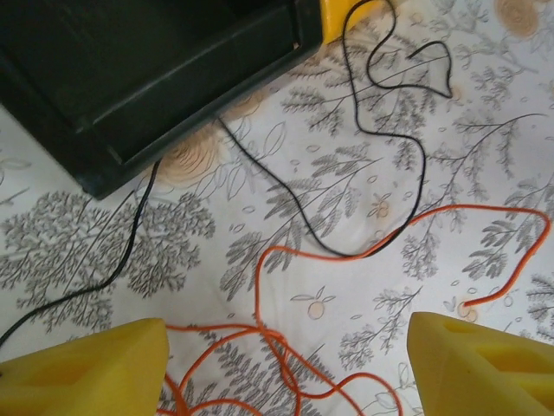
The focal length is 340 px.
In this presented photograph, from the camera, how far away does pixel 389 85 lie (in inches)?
7.82

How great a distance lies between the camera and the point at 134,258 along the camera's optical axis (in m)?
0.144

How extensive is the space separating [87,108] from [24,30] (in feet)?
0.238

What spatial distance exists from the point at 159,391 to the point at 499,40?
28.6 centimetres

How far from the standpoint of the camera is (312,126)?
0.180 m

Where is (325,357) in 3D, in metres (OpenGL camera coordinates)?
(0.022, -0.070, -0.159)

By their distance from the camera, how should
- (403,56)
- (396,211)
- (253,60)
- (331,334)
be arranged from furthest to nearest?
1. (403,56)
2. (396,211)
3. (331,334)
4. (253,60)

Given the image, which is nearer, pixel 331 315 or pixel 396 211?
pixel 331 315

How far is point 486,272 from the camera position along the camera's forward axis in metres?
0.193

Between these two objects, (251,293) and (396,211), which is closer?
(251,293)

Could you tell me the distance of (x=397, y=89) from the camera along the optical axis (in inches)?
7.87

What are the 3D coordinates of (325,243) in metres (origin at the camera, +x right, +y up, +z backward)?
(0.023, -0.017, -0.169)

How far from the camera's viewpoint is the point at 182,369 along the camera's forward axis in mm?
141

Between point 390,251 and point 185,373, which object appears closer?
point 185,373

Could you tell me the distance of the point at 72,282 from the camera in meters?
0.136

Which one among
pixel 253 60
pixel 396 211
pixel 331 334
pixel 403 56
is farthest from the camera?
pixel 403 56

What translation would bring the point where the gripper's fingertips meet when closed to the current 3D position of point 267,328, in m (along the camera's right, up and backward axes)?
(-0.007, -0.020, -0.061)

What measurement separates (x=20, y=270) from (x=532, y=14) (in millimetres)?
353

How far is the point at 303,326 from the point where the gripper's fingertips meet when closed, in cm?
6.9

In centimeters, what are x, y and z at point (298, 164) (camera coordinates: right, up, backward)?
(0.9, 2.3, -17.3)

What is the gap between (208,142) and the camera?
0.533ft

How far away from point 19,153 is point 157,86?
0.072m

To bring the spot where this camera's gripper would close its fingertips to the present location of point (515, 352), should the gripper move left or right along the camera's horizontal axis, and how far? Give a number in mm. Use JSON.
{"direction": "right", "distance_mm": 48}

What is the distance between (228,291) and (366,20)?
0.580 feet

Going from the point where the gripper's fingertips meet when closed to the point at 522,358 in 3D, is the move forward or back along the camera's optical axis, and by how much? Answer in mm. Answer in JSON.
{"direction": "back", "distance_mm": 24}

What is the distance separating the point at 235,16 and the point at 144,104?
0.088 m

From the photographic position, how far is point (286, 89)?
0.179 meters
